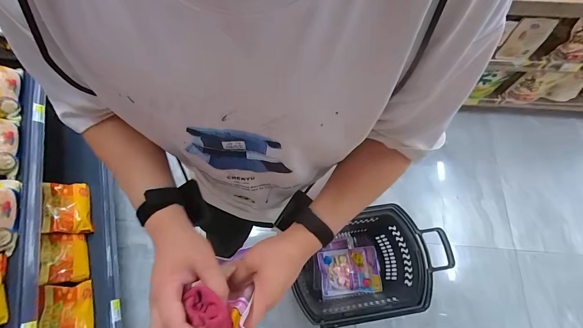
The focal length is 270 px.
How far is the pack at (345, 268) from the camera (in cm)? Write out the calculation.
Endpoints: (320, 274), (379, 268)
True span ≈ 26.8 cm
Span in pixels = √((379 - 320)² + (274 - 268)²) = 59 px
Distance from the camera = focal length × true span / span in pixels = 270 × 26.8 / 59 = 122.6 cm
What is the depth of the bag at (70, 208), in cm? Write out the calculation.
Endpoints: (42, 208), (90, 208)
True span ≈ 21.5 cm
Span in pixels = 90 - 42 = 48 px
Distance from the camera = focal length × true span / span in pixels = 270 × 21.5 / 48 = 120.9 cm
